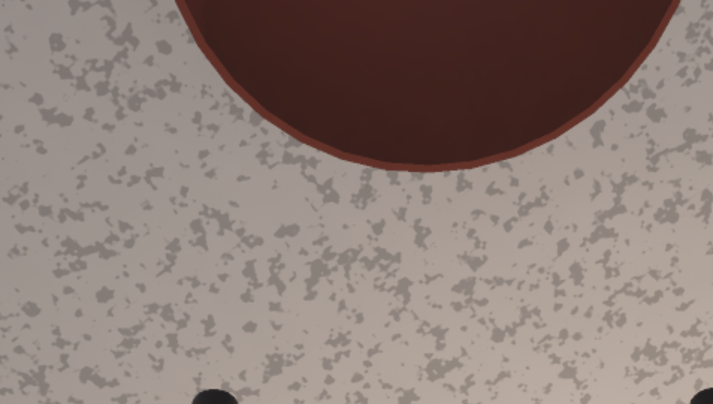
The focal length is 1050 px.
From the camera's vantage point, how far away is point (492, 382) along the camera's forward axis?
0.50 m

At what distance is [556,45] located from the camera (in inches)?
16.11

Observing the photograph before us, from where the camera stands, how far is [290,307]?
0.47 m

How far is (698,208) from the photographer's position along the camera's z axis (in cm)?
47.7

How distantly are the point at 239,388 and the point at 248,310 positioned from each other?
3.9 centimetres

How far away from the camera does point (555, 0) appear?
1.357ft

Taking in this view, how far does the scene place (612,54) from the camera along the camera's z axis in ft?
1.28

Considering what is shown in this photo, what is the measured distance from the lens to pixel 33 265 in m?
0.45

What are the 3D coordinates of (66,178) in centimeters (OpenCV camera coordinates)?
(-11.9, -1.0, 44.0)

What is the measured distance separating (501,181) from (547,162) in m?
0.02

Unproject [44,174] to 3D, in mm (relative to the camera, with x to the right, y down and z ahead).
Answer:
(-127, -12, 438)

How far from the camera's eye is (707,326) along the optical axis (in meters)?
0.50

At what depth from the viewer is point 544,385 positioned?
0.50 metres

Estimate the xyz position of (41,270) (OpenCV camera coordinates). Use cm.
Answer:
(-13.2, 2.8, 45.3)
